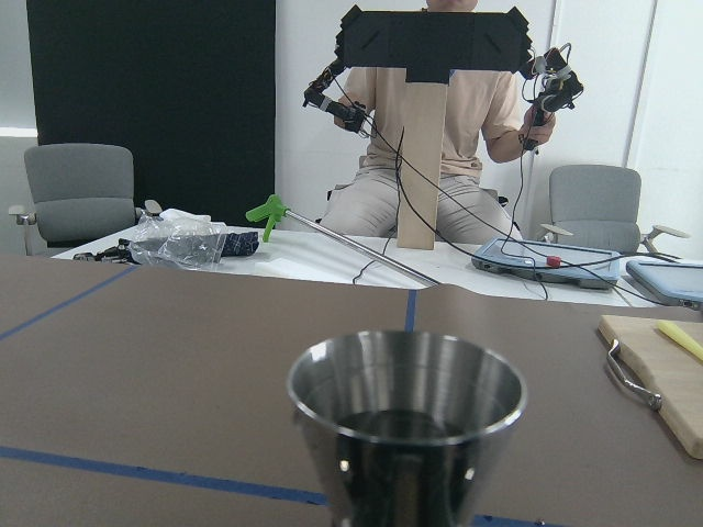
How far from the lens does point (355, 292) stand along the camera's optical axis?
67.1cm

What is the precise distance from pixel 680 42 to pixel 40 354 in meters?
2.709

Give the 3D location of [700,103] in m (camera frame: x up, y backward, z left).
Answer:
(0.742, -2.312, -1.586)

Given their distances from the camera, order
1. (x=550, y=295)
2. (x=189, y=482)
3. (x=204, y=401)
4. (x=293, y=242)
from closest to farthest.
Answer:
(x=189, y=482), (x=204, y=401), (x=550, y=295), (x=293, y=242)

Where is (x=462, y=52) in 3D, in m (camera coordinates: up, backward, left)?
(0.481, -1.146, -0.249)

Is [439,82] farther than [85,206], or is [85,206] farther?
[85,206]

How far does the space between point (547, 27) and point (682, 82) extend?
0.664 m

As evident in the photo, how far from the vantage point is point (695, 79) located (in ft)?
7.498

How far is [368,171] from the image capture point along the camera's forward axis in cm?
169.9

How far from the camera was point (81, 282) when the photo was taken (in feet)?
2.211

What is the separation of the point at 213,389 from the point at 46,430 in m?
0.124

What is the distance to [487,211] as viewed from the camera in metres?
1.494

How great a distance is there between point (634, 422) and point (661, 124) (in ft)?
7.938

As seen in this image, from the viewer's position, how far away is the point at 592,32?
7.449 feet

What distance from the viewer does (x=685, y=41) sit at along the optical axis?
2244 mm

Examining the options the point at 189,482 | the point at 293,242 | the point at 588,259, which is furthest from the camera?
the point at 293,242

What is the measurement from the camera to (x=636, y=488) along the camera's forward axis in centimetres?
33.6

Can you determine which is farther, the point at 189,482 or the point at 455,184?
the point at 455,184

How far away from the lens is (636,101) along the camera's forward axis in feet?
7.653

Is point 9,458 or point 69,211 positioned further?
point 69,211

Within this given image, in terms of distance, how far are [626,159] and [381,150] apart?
137.2 cm

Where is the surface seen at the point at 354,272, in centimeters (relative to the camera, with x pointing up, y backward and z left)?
(-1.4, -107.8, -0.5)

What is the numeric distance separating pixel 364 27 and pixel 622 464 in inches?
42.10
